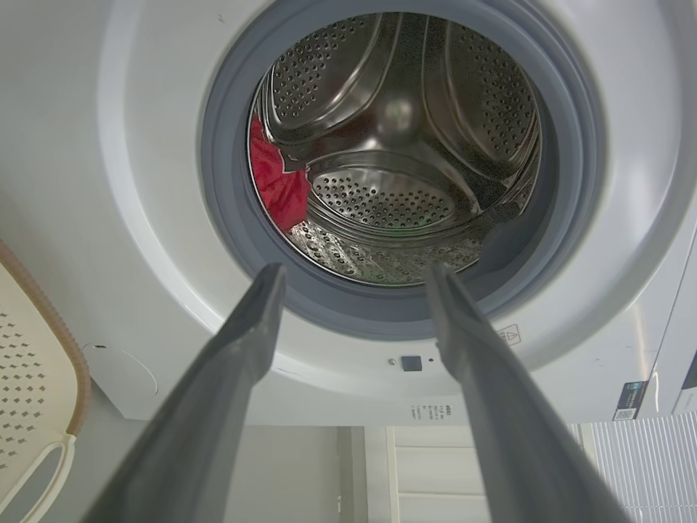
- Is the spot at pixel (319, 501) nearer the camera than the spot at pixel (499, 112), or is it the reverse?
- The spot at pixel (499, 112).
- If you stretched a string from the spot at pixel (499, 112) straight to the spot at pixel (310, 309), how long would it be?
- 0.475 metres.
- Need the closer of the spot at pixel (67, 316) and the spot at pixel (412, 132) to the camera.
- The spot at pixel (67, 316).
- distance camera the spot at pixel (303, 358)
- 0.442 metres.
